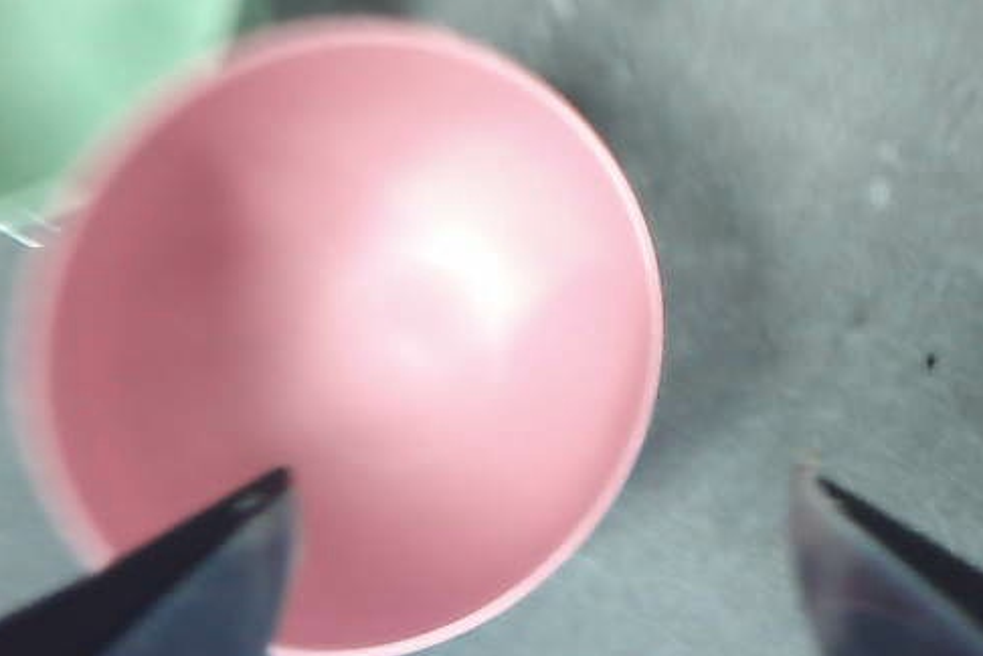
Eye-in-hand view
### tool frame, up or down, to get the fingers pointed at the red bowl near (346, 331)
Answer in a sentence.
In the gripper frame, pointing straight at the red bowl near (346, 331) requires the gripper to move down.

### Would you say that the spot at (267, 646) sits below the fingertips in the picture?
Yes.

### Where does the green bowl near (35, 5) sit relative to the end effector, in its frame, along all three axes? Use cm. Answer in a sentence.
The green bowl near (35, 5) is 17.9 centimeters to the left, 5.8 centimeters up and 22.5 centimeters forward.

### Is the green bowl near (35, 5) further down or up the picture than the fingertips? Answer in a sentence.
The green bowl near (35, 5) is further up in the picture.

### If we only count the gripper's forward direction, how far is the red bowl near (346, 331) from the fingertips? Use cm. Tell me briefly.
Close to 14.7 centimeters.

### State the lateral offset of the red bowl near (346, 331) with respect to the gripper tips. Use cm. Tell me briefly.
6.1 centimeters to the left, roughly.

